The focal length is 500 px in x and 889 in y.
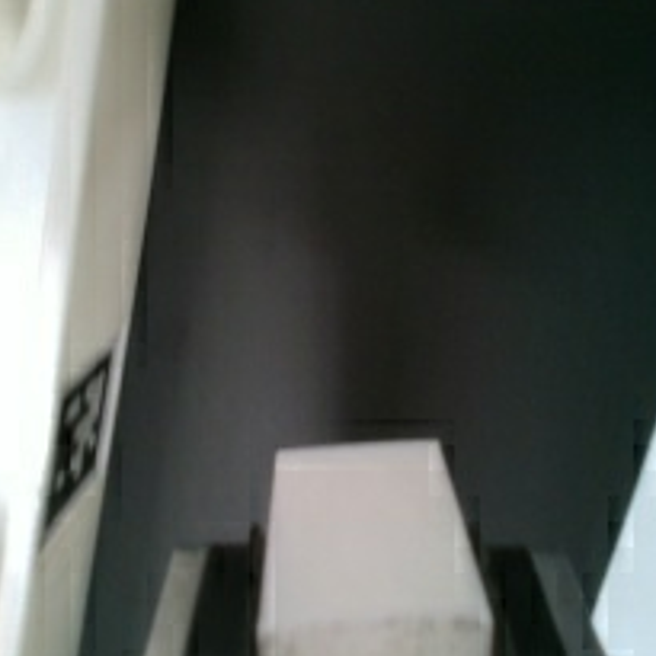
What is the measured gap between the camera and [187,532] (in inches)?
5.53

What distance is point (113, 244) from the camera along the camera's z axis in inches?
4.53

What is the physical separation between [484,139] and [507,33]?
0.014 m

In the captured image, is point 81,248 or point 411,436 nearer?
point 81,248

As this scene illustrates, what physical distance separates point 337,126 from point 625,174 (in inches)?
2.58

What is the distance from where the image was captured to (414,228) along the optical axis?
121 millimetres

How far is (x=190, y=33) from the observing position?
120 millimetres

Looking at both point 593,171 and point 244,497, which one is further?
point 244,497

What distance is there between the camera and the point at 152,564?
143 millimetres

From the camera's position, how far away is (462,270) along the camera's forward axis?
0.121 metres

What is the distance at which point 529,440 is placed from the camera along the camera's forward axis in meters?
0.125

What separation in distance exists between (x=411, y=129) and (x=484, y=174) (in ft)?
0.059

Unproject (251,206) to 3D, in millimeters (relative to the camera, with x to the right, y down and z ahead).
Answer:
(-19, -17, 125)

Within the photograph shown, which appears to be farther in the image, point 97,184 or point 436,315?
point 436,315

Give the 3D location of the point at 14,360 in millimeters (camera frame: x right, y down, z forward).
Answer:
(-84, 5, 136)

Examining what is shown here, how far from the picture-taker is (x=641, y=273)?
11.6cm

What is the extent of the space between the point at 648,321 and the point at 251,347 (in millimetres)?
95

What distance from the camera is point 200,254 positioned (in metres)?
0.128

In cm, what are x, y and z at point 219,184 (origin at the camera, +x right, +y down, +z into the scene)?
(-2.7, -2.0, 12.5)
